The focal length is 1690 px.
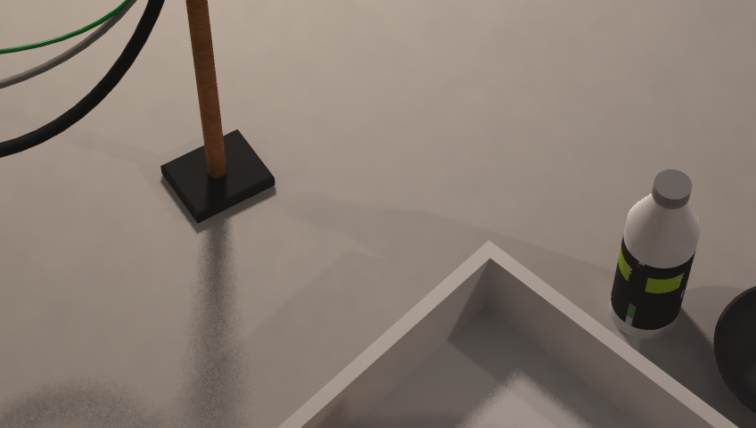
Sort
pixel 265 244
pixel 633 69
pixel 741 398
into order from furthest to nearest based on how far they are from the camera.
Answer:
pixel 633 69, pixel 265 244, pixel 741 398

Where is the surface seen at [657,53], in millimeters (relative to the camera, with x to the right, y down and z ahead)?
(274, -158, 1660)

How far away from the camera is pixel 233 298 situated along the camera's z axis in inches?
58.60

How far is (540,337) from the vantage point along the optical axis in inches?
56.87

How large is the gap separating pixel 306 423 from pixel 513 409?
0.192 metres

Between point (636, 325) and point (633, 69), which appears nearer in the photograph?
point (636, 325)

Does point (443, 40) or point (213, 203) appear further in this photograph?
point (443, 40)

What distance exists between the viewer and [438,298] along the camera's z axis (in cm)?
139.9

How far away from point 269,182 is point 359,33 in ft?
0.689

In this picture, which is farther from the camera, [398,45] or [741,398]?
[398,45]

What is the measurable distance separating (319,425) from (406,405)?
3.86 inches

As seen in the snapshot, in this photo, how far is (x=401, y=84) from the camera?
5.366ft

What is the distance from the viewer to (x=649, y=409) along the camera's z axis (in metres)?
1.385

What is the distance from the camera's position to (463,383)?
143.4 centimetres

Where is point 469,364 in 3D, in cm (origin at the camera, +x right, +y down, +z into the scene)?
(7.8, 12.8, 144.5)

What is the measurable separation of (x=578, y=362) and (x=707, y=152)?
0.928ft

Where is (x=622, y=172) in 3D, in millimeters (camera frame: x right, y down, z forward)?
(227, -39, 1572)

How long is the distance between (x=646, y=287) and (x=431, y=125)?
0.996ft

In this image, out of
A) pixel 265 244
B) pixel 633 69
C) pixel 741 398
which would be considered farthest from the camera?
pixel 633 69

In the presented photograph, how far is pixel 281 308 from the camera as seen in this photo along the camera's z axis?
58.36 inches

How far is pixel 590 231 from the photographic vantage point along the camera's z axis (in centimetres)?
153.2

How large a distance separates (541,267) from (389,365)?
0.196m

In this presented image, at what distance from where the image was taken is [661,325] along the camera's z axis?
1.448 m
